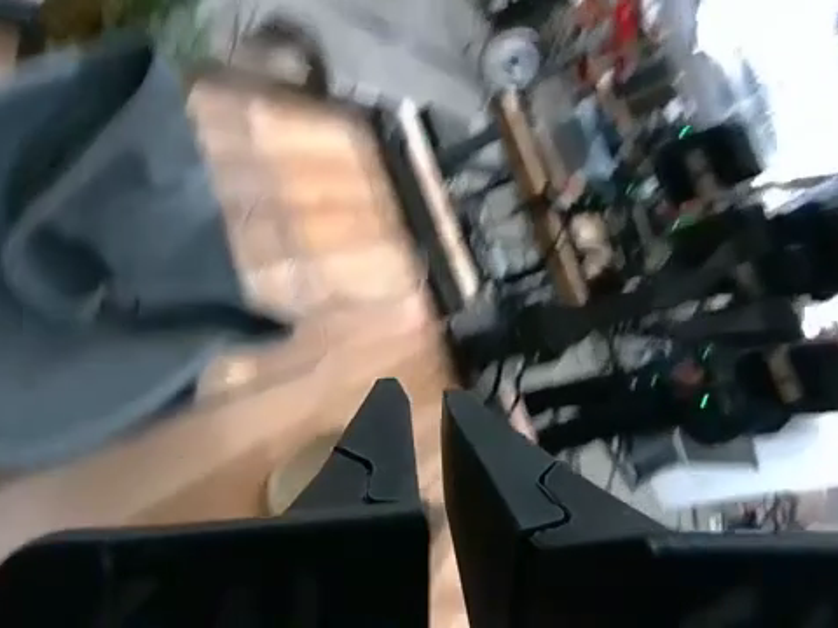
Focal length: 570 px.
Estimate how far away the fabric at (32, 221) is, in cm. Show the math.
True size ~ 16.2 cm
Opposite edges: (6, 83), (77, 453)
Apparent size = sqrt((77 - 6)**2 + (453 - 83)**2) = 377 px
Distance from the camera = focal length * true size / apparent size = 570 * 16.2 / 377 = 24.5 cm
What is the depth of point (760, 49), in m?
3.519
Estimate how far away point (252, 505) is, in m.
0.424
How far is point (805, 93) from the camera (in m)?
3.468
